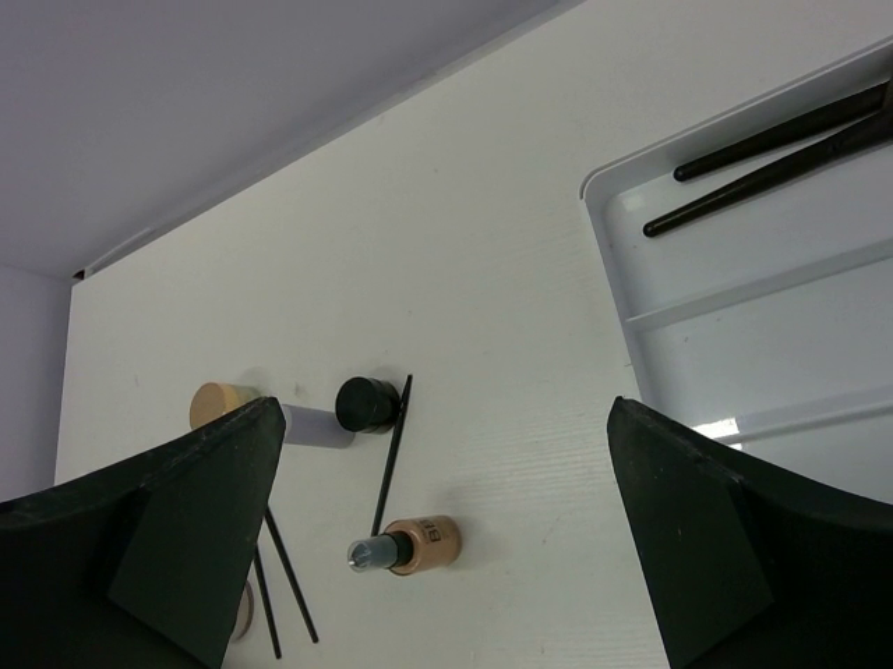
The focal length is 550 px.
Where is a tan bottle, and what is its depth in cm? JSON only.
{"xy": [416, 544], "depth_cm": 36.4}
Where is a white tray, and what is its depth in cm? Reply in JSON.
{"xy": [755, 310], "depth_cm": 32.7}
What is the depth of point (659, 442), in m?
0.111
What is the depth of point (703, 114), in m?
0.370
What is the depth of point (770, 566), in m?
0.073
